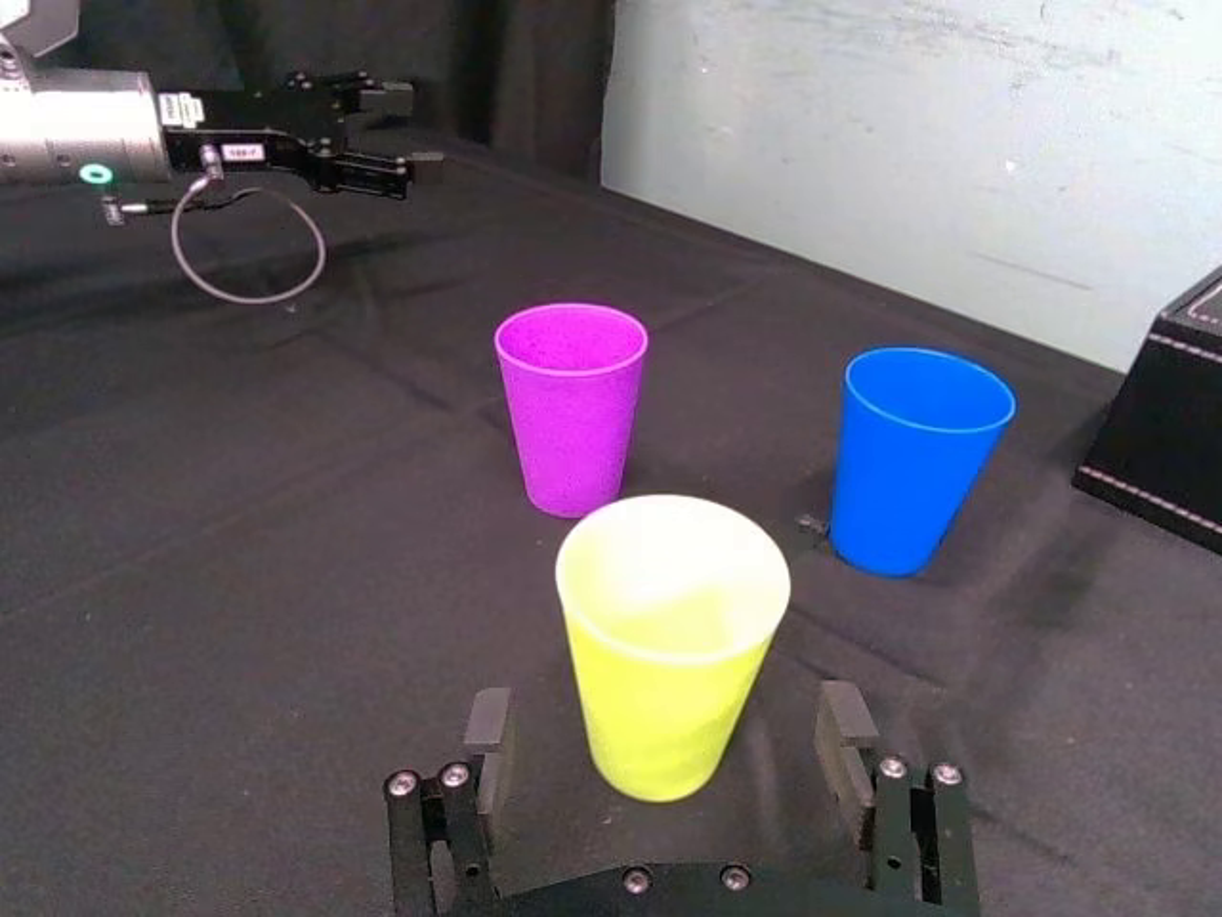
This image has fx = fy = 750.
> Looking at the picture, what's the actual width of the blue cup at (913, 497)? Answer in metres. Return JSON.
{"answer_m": 0.055}
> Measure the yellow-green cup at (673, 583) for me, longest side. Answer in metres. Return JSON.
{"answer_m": 0.092}
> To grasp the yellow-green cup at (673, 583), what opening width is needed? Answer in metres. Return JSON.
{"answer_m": 0.057}
